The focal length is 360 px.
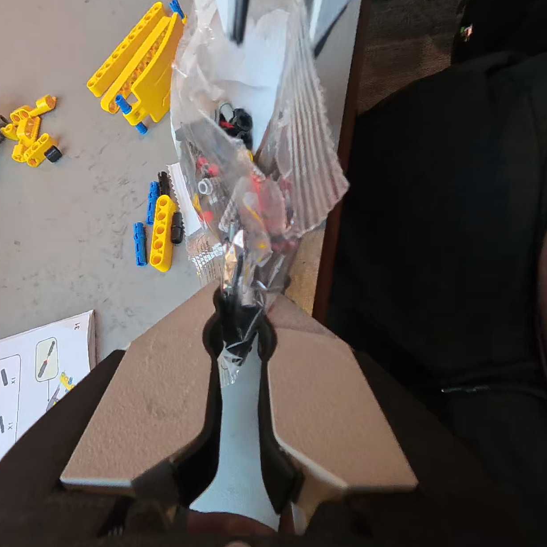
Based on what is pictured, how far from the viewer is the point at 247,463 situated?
0.437 feet

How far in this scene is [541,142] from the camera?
0.247m

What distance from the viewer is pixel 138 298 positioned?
177 millimetres

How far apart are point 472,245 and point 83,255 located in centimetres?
23.8

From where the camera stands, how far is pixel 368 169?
0.960 feet

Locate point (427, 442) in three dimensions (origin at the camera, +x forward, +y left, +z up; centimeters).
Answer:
(7.1, -3.0, -3.4)

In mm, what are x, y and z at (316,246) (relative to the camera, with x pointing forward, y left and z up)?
(163, -18, 10)

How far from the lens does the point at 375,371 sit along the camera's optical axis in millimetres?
89

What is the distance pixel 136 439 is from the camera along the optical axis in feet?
0.216

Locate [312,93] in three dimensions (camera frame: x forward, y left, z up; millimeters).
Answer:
(111, -10, 50)

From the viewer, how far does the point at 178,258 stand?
18.0 centimetres

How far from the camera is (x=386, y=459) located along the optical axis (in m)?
0.066

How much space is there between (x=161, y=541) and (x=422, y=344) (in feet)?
0.808

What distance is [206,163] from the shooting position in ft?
0.393
